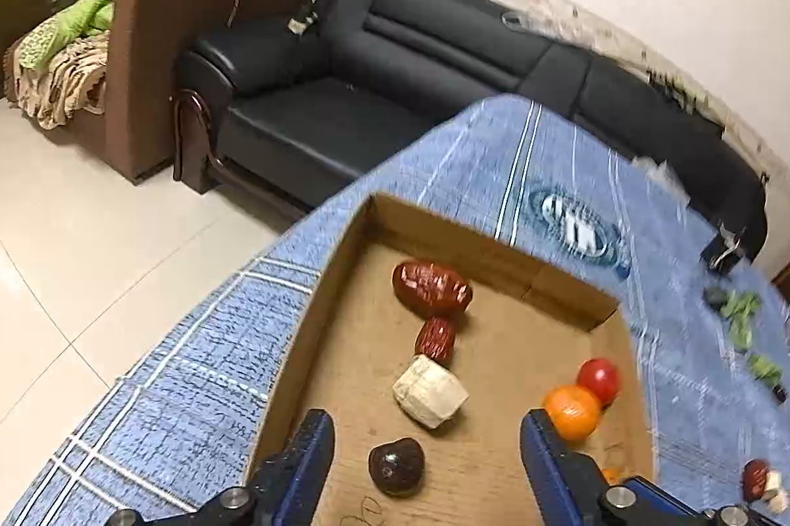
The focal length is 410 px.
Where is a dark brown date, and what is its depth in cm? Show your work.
Pixel: (431, 288)
Edges: (393, 289), (471, 289)
Span in the image = 471 − 393 = 78 px
Actual span ≈ 4.6 cm
Distance from the camera = focal length × actual span / span in the image = 410 × 4.6 / 78 = 24.2 cm
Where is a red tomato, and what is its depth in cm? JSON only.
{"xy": [600, 375], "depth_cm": 24.8}
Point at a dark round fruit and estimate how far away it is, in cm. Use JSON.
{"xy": [395, 464], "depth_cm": 16.5}
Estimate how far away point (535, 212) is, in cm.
39.2
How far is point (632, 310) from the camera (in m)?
0.36
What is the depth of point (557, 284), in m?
0.28
